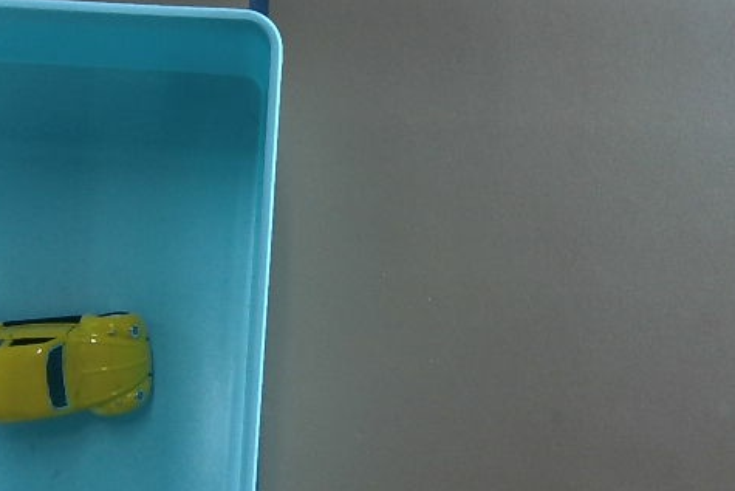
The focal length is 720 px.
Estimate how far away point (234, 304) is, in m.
0.37
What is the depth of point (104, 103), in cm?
37.2
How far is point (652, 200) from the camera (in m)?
0.38
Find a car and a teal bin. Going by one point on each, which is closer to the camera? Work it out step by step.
Car: pixel (51, 366), depth ≈ 33.6 cm
Teal bin: pixel (23, 157), depth ≈ 37.1 cm
Comparison: 33.6 < 37.1
Closer to the camera: car
